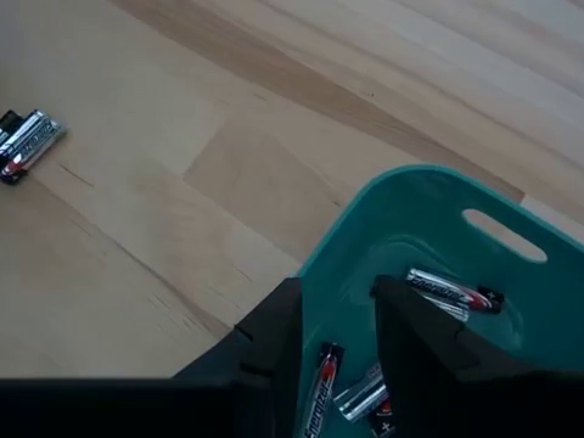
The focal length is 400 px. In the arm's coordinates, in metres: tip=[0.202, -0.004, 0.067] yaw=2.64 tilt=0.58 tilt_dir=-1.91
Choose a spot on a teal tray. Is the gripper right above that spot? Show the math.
Teal tray: at (560, 310)
Spot straight below the gripper: (335, 296)
Error right in the image ≈ 0.086 m
Error up in the image ≈ -0.007 m
Image right, in the arm's axes = (cos(yaw), sin(yaw)) = (cos(2.64), sin(2.64)) = (-0.877, 0.481)
Image up, in the arm's axes = (-sin(yaw), cos(yaw)) = (-0.481, -0.877)
Move = error right × image right + error up × image up = 0.086 × (-0.877, 0.481) + (-0.007) × (-0.481, -0.877) = (-0.072, 0.048) m
New position = tip + move = (0.202, -0.004) + (-0.072, 0.048) = (0.130, 0.044) m
Length of the move = √((-0.072)² + 0.048²) = 0.087 m
Lined up (within 0.02 m)? 0.087 ≥ 0.02, so no
